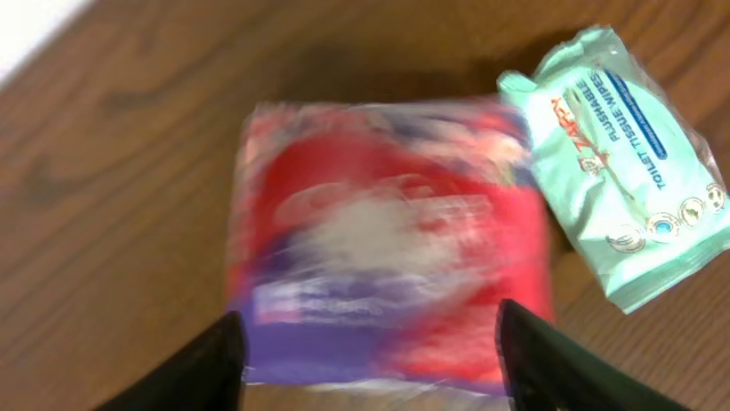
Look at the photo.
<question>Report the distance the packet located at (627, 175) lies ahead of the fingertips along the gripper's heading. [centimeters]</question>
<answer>Roughly 9 centimeters.</answer>
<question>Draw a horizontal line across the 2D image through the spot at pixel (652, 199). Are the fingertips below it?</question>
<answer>Yes.</answer>
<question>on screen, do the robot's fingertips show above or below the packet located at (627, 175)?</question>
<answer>Below.</answer>
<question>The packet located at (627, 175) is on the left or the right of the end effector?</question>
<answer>Right.</answer>
